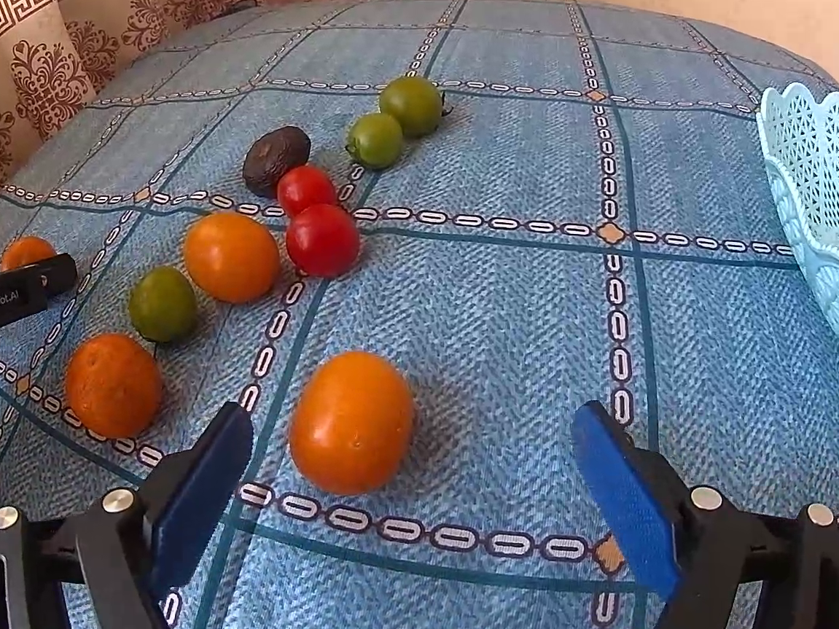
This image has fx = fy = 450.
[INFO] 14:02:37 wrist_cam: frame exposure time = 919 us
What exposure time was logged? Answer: The logged exposure time was 919 us.
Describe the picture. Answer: A gripper with blue-padded fingers reaches over a blue chain-patterned tablecloth scattered with colourful fruits, with a pale blue basket at the right edge.
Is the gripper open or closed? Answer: Open
Could you tell me the width of the oval orange fruit at (352,420) (inches)? Answer: approximately 1.3 inches
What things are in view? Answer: Orange, red and green round fruits, a dark wrinkled oval item, a light blue basket, a blue patterned tablecloth and gripper fingers.
Could you estimate how far the oval orange fruit at (352,420) is from the camera (inches)? Answer: approximately 4.3 inches
